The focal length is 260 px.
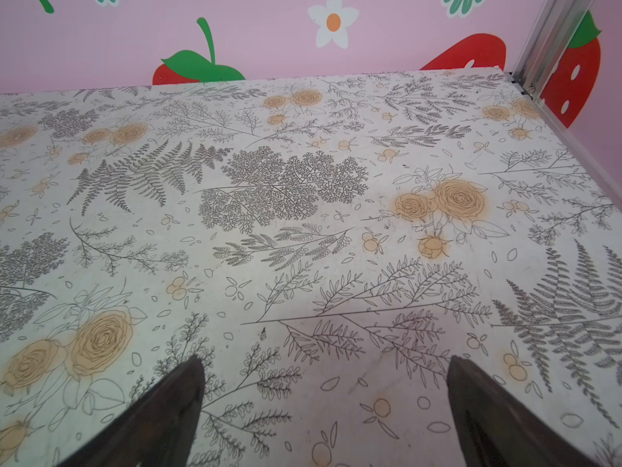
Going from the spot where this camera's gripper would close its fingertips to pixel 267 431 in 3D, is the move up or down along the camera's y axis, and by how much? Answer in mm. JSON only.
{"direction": "down", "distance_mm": 46}

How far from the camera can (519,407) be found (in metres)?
0.07

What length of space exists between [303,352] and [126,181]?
0.796ft

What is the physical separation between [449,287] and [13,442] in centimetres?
26.2

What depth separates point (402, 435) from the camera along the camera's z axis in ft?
0.43

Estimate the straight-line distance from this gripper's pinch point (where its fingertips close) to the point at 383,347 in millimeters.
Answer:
73

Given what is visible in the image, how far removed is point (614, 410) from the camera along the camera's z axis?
5.05 inches

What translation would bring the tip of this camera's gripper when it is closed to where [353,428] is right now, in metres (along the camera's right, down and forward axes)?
(0.018, 0.044, 0.040)

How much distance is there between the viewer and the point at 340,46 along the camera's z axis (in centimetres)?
36.3

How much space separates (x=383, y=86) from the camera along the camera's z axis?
34.8 cm

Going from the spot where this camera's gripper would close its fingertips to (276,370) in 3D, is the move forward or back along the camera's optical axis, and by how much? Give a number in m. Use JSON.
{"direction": "forward", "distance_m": 0.060}

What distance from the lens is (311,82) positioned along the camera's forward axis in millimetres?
367

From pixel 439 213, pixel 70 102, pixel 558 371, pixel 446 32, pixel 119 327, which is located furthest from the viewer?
pixel 70 102

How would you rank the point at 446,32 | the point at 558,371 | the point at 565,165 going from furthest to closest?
the point at 446,32 > the point at 565,165 > the point at 558,371

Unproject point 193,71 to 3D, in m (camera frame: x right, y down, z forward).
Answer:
(-0.180, -0.232, 0.407)

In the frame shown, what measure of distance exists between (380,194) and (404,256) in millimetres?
62

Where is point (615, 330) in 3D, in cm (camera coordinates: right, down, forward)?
(18.0, 5.3, 14.9)

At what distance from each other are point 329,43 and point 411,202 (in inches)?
10.61

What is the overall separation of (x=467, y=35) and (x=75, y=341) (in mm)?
506

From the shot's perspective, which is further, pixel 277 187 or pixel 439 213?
pixel 277 187

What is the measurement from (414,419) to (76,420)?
18.3 centimetres

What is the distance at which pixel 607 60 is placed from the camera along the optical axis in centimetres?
26.4

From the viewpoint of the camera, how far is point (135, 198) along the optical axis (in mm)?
255

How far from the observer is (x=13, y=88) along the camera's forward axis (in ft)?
1.49

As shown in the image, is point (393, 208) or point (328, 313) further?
point (393, 208)

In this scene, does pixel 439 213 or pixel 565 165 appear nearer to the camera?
pixel 439 213

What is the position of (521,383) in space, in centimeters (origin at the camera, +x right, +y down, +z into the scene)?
(11.4, 7.5, 13.8)
